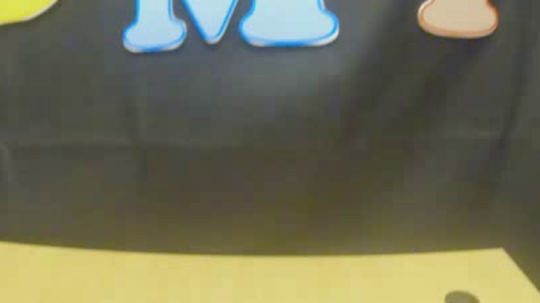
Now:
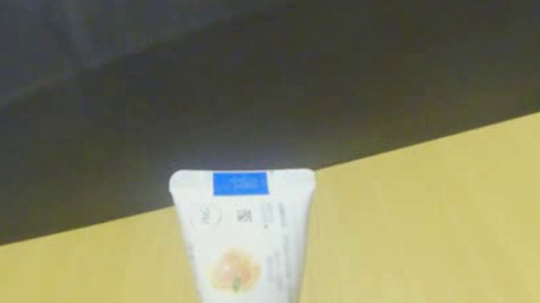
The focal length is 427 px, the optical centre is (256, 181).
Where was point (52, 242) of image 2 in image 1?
[57, 250]
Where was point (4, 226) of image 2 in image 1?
[14, 228]
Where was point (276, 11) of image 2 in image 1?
[265, 148]
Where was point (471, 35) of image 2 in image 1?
[382, 190]
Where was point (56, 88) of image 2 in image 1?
[106, 149]
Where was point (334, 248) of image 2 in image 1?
[251, 298]
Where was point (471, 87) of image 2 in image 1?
[372, 223]
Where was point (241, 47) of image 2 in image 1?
[236, 164]
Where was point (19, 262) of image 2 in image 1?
[26, 256]
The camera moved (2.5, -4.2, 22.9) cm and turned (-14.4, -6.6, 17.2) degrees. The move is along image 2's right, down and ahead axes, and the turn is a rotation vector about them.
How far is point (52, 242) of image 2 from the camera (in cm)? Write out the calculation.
Same point in image 1: (57, 250)
Lens distortion: too large to triangulate
Estimated depth ~ 48.6 cm
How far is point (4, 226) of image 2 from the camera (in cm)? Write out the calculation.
Same point in image 1: (14, 228)
Lens distortion: too large to triangulate
Estimated depth ~ 56.4 cm
